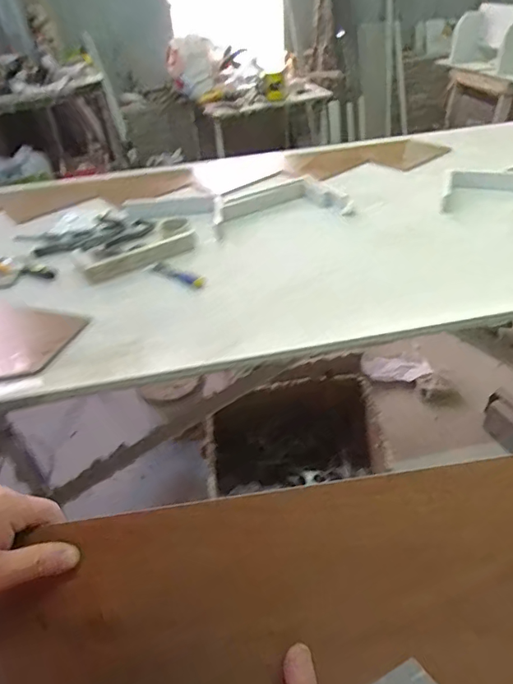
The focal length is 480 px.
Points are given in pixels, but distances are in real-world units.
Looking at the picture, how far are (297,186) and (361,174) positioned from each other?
9.05 inches

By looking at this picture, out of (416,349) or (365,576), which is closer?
(365,576)

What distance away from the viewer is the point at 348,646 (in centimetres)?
38.5

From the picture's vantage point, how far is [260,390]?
1850 mm

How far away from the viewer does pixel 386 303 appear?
43.92 inches

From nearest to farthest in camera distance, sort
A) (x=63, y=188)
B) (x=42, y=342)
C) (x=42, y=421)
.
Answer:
(x=42, y=342) → (x=63, y=188) → (x=42, y=421)

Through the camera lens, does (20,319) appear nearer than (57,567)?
No

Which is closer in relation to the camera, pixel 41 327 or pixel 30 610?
pixel 30 610

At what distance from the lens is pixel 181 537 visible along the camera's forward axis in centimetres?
38.0

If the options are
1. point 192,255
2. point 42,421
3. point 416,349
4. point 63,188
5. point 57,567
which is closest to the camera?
point 57,567

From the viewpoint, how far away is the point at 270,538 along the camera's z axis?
0.379 meters

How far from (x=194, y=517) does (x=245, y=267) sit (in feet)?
2.914

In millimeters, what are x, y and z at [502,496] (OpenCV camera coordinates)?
(184, 115, 359)

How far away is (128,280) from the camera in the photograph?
125.2cm

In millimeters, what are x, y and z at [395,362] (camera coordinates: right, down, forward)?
(633, 91, 2187)

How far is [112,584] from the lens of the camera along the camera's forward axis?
0.392m

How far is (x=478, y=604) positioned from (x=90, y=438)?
183.0cm

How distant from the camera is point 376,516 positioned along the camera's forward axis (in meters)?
0.369

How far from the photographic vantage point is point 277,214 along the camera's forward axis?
1427 mm

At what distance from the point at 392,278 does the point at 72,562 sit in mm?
1020

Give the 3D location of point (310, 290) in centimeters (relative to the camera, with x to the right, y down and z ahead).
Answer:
(12.2, -11.7, 109.4)

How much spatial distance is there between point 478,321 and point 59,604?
961 mm

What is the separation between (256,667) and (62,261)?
120.2cm
